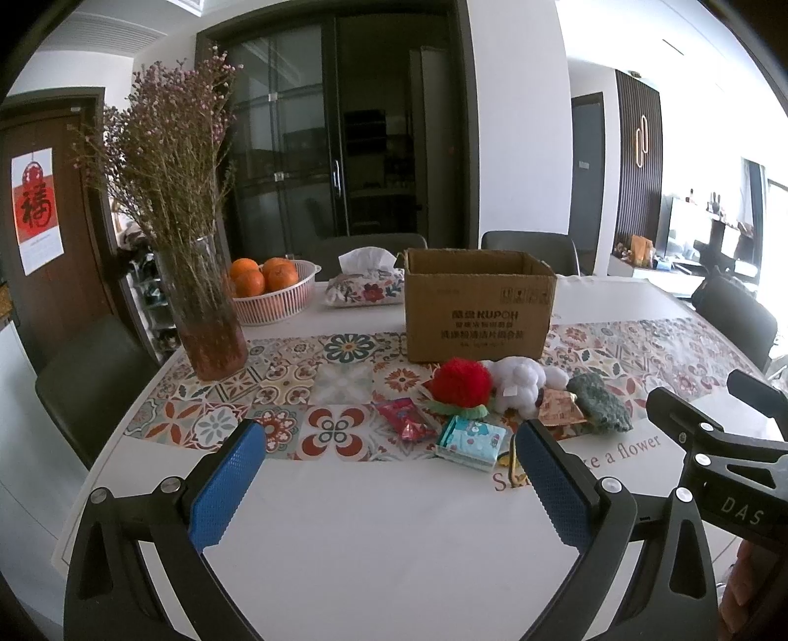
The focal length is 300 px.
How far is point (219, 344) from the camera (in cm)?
46.5
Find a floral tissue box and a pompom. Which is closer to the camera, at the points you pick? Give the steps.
Floral tissue box: at (376, 286), depth ≈ 66.9 cm
Pompom: at (463, 383), depth ≈ 35.6 cm
Comparison: 35.6 < 66.9
Answer: pompom
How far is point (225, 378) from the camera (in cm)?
48.1
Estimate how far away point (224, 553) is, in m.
0.221
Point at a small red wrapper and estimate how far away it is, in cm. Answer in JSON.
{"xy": [400, 412], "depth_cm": 36.4}
